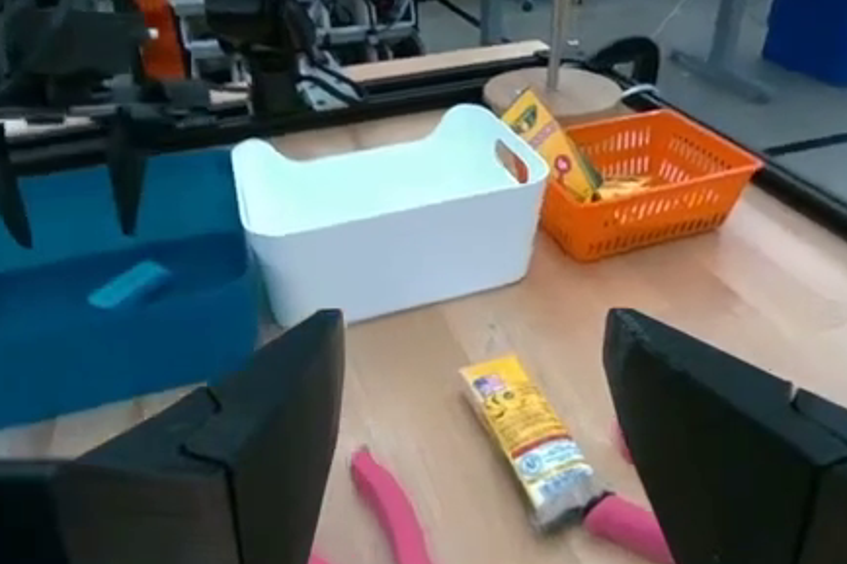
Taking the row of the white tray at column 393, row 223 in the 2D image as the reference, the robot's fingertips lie below it.
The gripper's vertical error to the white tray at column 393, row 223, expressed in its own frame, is 0.074 m down.
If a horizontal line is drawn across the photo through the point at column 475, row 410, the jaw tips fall above it.
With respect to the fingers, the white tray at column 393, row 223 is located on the left.
